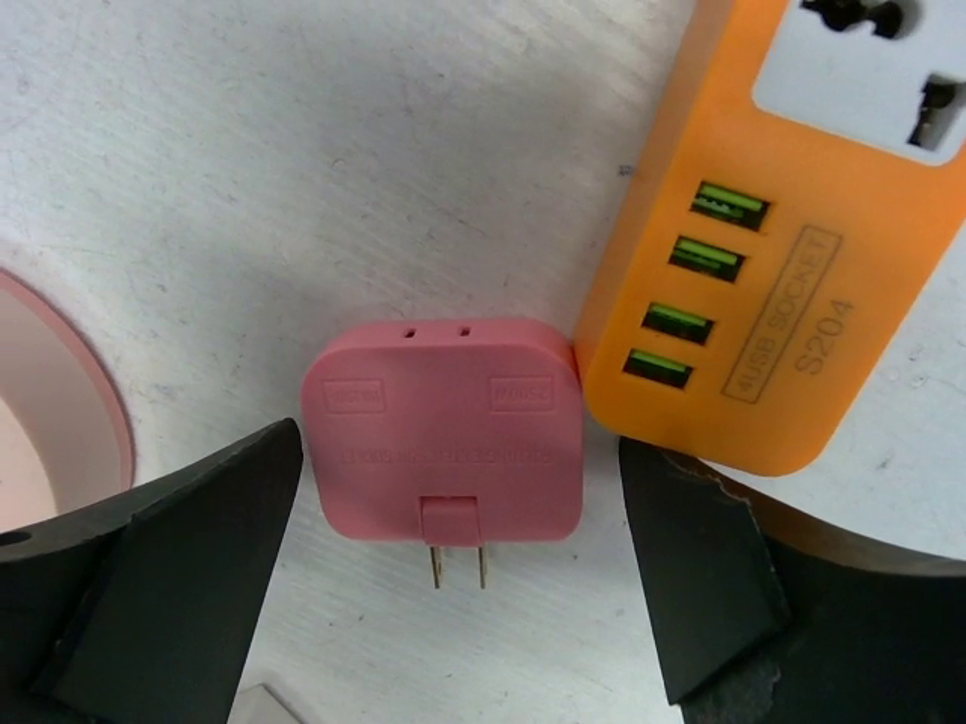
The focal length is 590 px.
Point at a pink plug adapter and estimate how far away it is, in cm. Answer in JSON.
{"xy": [444, 426], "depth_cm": 13.5}
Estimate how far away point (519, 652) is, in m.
0.182
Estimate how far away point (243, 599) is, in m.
0.115
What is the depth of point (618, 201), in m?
0.128
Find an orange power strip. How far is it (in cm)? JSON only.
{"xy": [773, 252], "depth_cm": 9.9}
